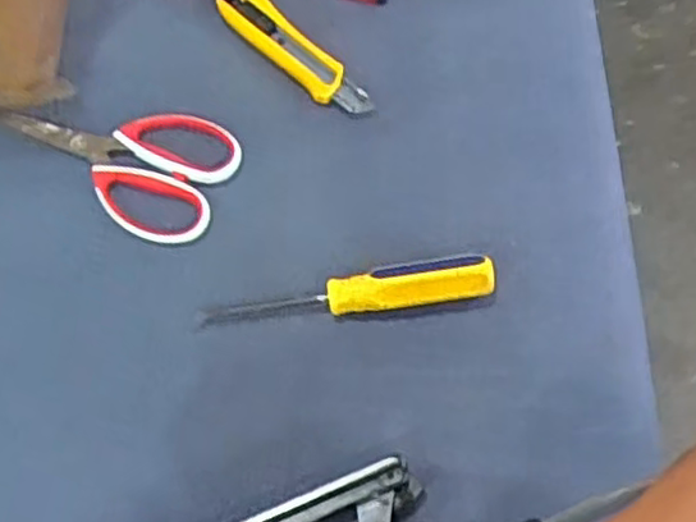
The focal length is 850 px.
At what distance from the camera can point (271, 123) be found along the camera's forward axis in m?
0.642

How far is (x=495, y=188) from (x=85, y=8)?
342mm

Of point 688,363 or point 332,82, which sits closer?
point 332,82

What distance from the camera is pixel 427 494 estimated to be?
0.534 meters

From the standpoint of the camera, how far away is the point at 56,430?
56.2 centimetres

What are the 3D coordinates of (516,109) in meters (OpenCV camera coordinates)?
(0.134, -0.121, 0.679)

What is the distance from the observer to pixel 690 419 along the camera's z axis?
127.5 centimetres

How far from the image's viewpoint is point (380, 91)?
656 millimetres

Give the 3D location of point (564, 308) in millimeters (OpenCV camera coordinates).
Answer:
(152, 34, 589)

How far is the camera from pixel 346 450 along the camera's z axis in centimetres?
54.6

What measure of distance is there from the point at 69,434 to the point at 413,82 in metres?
0.358

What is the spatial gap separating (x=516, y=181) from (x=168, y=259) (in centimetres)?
26.2

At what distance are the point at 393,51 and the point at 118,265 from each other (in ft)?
0.871

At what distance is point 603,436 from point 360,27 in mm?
365

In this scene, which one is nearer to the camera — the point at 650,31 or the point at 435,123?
the point at 435,123

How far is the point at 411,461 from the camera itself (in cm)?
54.2

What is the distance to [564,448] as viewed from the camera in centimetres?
55.6

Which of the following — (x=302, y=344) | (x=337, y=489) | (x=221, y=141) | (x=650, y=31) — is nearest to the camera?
(x=337, y=489)

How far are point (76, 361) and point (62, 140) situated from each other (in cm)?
17.4

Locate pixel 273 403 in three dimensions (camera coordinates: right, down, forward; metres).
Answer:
(-0.049, 0.093, 0.555)

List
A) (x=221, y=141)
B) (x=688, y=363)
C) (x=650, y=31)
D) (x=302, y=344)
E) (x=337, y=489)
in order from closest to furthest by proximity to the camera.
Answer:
1. (x=337, y=489)
2. (x=302, y=344)
3. (x=221, y=141)
4. (x=688, y=363)
5. (x=650, y=31)

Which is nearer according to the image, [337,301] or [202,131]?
[337,301]

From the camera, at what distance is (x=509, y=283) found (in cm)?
59.1
